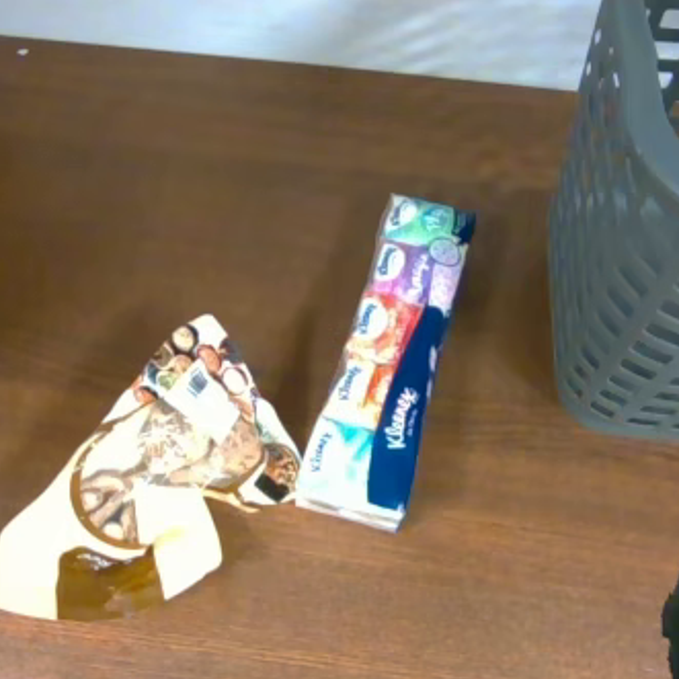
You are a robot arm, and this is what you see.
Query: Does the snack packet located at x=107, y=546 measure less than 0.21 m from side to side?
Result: yes
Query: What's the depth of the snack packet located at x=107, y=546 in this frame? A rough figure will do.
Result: 0.42 m
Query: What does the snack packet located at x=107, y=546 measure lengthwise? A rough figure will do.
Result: 0.19 m
